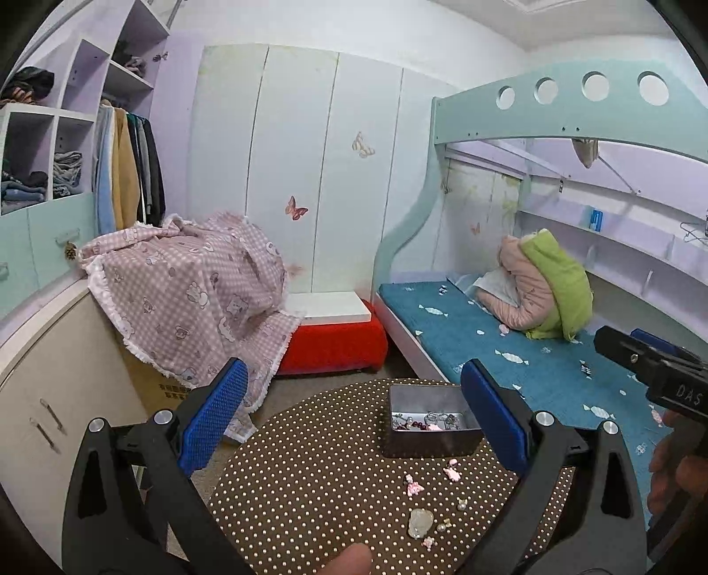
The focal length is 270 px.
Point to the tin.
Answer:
[431,427]

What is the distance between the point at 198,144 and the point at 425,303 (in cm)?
153.6

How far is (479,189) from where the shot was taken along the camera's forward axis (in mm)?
1660

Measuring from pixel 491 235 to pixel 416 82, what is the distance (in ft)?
3.978

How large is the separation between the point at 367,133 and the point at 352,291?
0.958 metres

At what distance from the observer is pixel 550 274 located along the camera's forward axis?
1152mm

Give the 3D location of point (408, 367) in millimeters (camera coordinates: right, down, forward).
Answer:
(334, 517, 1624)

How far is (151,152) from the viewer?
890mm

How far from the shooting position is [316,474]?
29.1 centimetres

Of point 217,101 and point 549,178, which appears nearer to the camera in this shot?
point 217,101

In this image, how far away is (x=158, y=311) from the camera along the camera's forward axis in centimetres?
66.4

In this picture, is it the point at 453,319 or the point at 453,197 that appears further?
the point at 453,197

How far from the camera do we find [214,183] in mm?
1232

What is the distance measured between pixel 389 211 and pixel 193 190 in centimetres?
113.2

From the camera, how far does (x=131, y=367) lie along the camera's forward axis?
0.751 metres

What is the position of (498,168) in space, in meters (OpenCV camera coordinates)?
(1.022, -0.831, 1.614)

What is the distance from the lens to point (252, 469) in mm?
281

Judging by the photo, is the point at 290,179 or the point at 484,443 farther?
the point at 290,179

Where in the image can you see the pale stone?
(419, 521)
